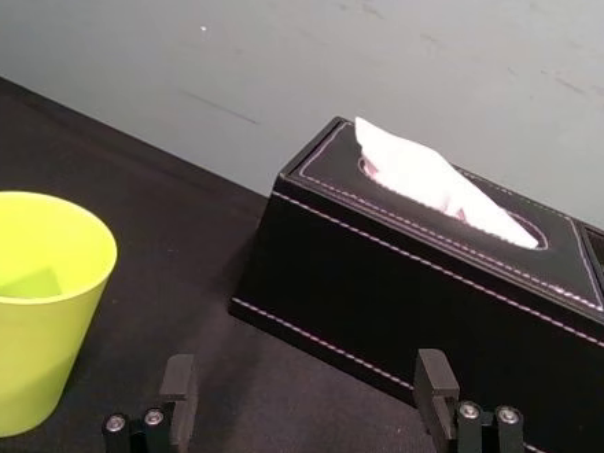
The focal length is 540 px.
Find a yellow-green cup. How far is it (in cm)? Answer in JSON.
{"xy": [17, 262], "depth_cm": 22.4}
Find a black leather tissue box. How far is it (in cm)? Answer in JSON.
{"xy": [578, 331], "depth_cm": 24.7}
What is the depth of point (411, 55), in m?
0.607
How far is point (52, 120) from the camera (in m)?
0.447
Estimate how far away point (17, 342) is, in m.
0.177
